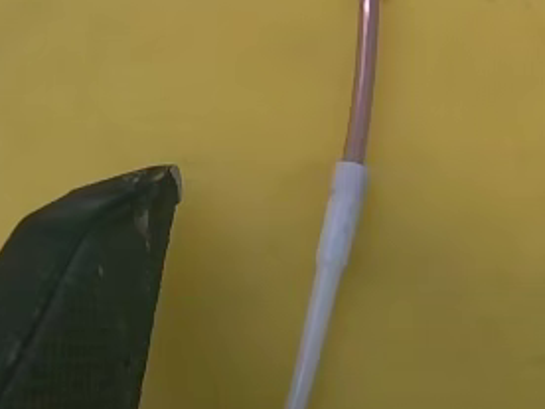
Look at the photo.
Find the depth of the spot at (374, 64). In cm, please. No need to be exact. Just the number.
12
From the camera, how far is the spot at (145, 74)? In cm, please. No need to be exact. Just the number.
12
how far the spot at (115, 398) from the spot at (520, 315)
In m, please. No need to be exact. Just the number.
0.06
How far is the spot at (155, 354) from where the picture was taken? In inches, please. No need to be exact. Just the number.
4
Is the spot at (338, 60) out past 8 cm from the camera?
yes
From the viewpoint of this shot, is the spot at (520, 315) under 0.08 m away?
no
